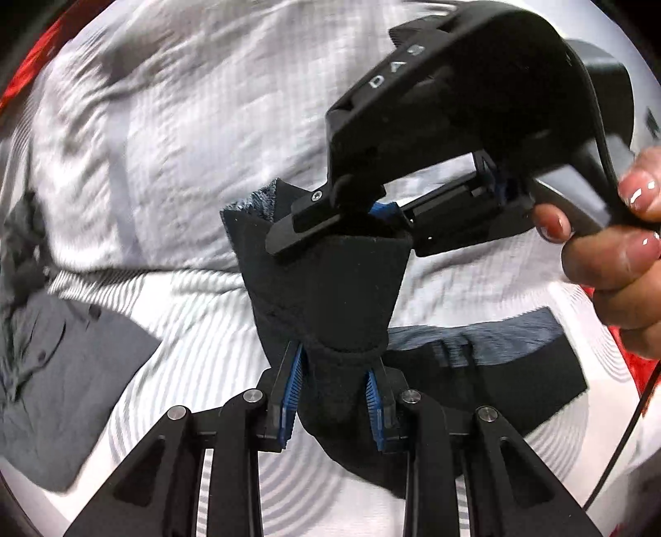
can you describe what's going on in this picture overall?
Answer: two grippers are working on a black piece of fabric with a bluish-grey inside, one reaching up from the bottom and another coming in from the upper right next to someone's hand. underneath is pale, patterned bedding or fabric, with a dark grey garment lying to the left and bits of red at the edges.
Can you measure point (x=257, y=348) to the striped sheet seen at (x=185, y=313)? Tell me briefly.
Answer: 126mm
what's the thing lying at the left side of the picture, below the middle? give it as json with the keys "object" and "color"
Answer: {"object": "crumpled garment or cloth", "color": "dark grey"}
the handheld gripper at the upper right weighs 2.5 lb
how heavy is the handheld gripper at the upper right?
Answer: 2.5 lb
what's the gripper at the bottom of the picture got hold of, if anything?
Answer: a piece of black fabric
i need the depth for the striped sheet seen at (x=185, y=313)
Answer in a sentence.
Answer: The striped sheet seen at (x=185, y=313) sits about 329mm away.
